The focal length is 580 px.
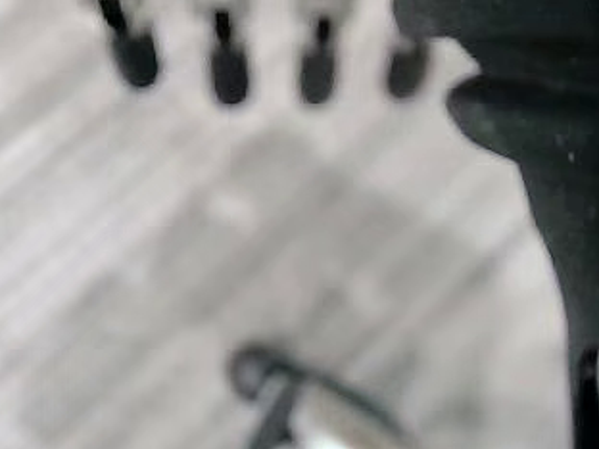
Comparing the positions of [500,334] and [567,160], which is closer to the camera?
[567,160]

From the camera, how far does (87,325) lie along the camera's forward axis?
540 millimetres

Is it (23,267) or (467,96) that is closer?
(467,96)

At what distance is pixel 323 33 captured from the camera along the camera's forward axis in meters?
0.163

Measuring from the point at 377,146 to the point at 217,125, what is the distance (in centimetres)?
16.4

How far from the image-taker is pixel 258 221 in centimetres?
57.5

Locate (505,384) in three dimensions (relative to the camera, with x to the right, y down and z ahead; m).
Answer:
(0.201, 0.156, 0.591)

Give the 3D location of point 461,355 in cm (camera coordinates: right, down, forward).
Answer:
(15.9, 12.8, 58.8)

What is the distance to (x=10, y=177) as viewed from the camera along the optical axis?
0.548 metres

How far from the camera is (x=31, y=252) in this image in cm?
54.1

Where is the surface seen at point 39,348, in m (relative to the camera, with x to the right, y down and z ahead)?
(-0.244, 0.117, 0.531)

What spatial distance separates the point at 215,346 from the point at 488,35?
50.0 centimetres

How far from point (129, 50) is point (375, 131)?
17.95 inches

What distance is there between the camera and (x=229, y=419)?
549 mm

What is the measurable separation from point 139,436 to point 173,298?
0.131m

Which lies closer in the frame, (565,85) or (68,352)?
(565,85)

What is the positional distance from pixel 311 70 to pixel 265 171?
40.3cm

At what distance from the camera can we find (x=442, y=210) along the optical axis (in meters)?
0.603

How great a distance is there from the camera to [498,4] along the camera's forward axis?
2.89 inches

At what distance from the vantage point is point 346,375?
0.570 metres

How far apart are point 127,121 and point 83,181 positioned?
0.074 meters
